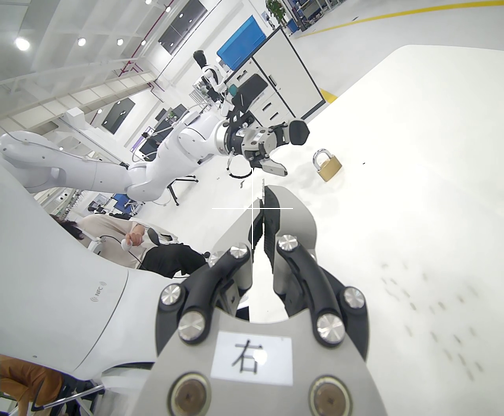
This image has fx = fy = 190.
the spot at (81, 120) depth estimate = 140 inches
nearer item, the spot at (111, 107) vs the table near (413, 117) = the table near (413, 117)
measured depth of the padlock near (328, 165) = 14 inches
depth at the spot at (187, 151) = 17 inches
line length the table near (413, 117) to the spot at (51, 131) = 213 inches
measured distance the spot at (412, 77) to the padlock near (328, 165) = 10 inches
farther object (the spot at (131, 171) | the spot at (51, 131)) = the spot at (51, 131)
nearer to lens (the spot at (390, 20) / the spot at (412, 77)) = the spot at (412, 77)
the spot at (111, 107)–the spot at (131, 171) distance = 238 inches
